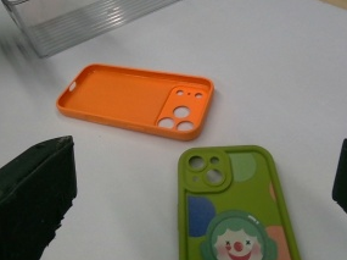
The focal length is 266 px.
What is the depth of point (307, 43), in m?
0.321
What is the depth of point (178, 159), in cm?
22.8
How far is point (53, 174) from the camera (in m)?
0.073
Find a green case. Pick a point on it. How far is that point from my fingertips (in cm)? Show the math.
Where the fingertips would meet: pixel (198, 139), depth ≈ 11.2 cm
Green case: pixel (233, 212), depth ≈ 18.4 cm
Forward = object depth − fingertip depth = 18.4 − 11.2 = 7.2 cm
Right of the fingertips ≈ 3.0 cm
Down from the fingertips ≈ 5.5 cm
Distance = √(forward² + right² + down²) = √(7.2² + 3.0² + 5.5²) = 9.5 cm
